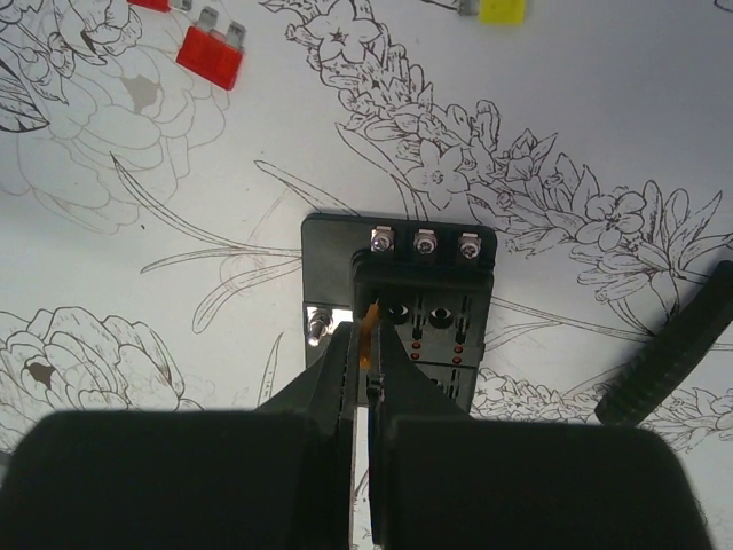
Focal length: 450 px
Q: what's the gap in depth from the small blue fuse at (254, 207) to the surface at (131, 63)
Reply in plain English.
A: I can't find the small blue fuse in this picture.
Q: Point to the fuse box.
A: (424, 300)
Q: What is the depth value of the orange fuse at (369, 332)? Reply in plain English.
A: From the viewpoint of this photo, the orange fuse at (369, 332) is 12.8 centimetres away.
